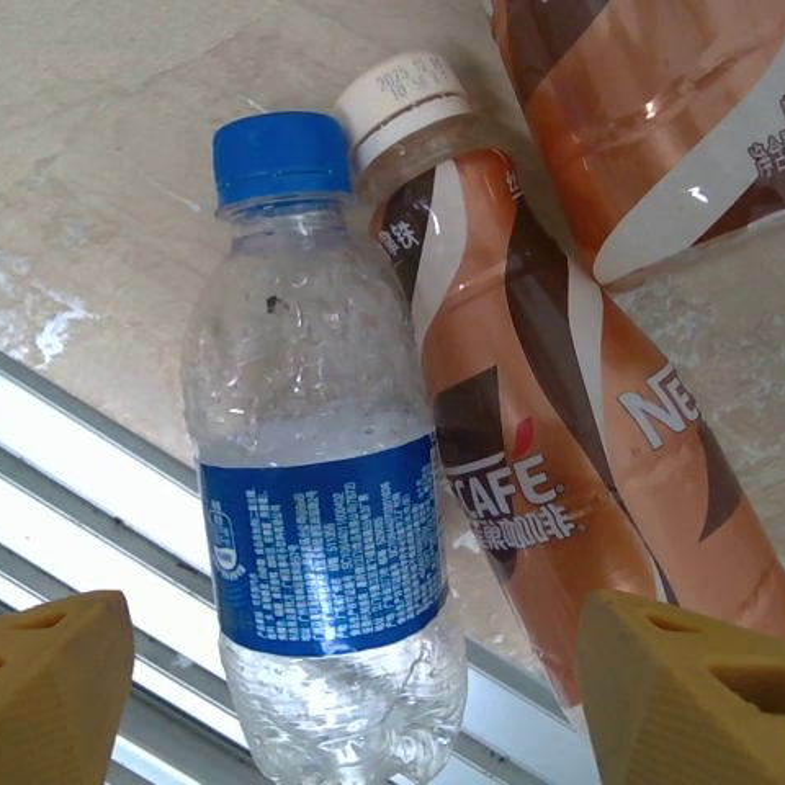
If the white bottle located at column 309, row 417 tows the brown Nescafe bottle located at column 592, row 481 behind it, which way is the pair heading in the image, left or right?
(A) left (B) right
A
If this photo were mirrored left-to-right, would the white bottle located at column 309, row 417 appear on the left or right of the brown Nescafe bottle located at column 592, row 481?
(A) left (B) right
B
